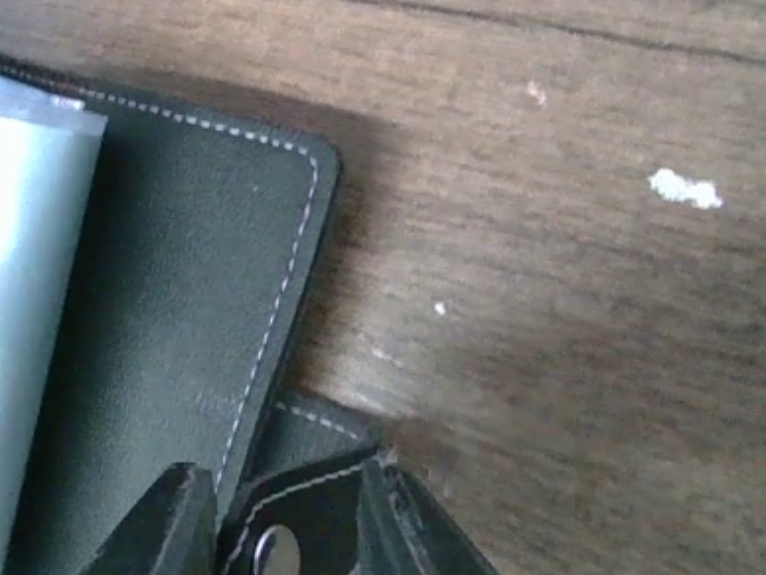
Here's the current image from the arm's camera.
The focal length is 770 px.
I want to add a text label beside the white scuff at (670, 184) on its side away from the gripper. Should it go to the right or left of the white scuff?
right
Looking from the camera, where would a wedge on the white scuff stop it from drifting sideways into the round metal snap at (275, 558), left or right?
left
Working up from the photo's lower edge, would the round metal snap be met sooner than the white scuff?
yes
